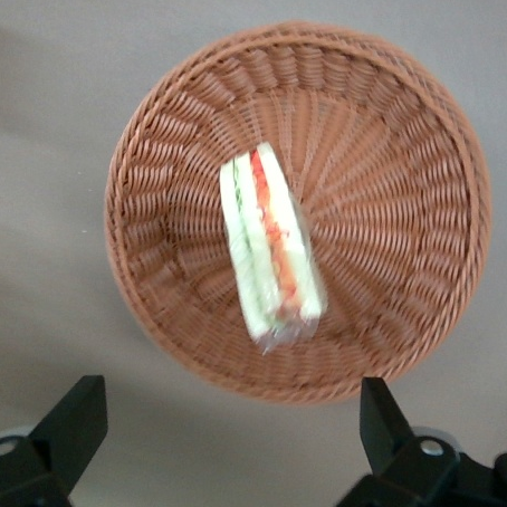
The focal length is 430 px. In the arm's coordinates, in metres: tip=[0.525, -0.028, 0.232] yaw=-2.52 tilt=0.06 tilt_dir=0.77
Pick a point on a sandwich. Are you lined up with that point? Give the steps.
Sandwich: at (269, 248)
Going straight down, the gripper lands at: (259, 296)
Gap right in the image ≈ 0.006 m
Gap up in the image ≈ 0.028 m
Image right, in the arm's axes = (cos(yaw), sin(yaw)) = (cos(-2.52), sin(-2.52)) = (-0.813, -0.582)
Image up, in the arm's axes = (-sin(yaw), cos(yaw)) = (0.582, -0.813)
Move = gap right · image right + gap up · image up = 0.006 · (-0.813, -0.582) + 0.028 · (0.582, -0.813) = (0.011, -0.026) m
Goal = tip + move = (0.525, -0.028) + (0.011, -0.026) = (0.536, -0.054) m
Distance to move = √(0.011² + (-0.026)²) = 0.028 m
Lined up (within 0.02 m)? 0.028 ≥ 0.02, so no
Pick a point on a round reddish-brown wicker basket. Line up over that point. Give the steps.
Round reddish-brown wicker basket: at (410, 193)
Going straight down, the gripper lands at: (259, 296)
Gap right in the image ≈ 0.119 m
Gap up in the image ≈ 0.058 m
Image right, in the arm's axes = (cos(yaw), sin(yaw)) = (cos(-2.52), sin(-2.52)) = (-0.813, -0.582)
Image up, in the arm's axes = (-sin(yaw), cos(yaw)) = (0.582, -0.813)
Move = gap right · image right + gap up · image up = 0.119 · (-0.813, -0.582) + 0.058 · (0.582, -0.813) = (-0.063, -0.116) m
Goal = tip + move = (0.525, -0.028) + (-0.063, -0.116) = (0.462, -0.144) m
Distance to move = √((-0.063)² + (-0.116)²) = 0.132 m
Lined up before moving (within 0.02 m)? 0.132 ≥ 0.02, so no
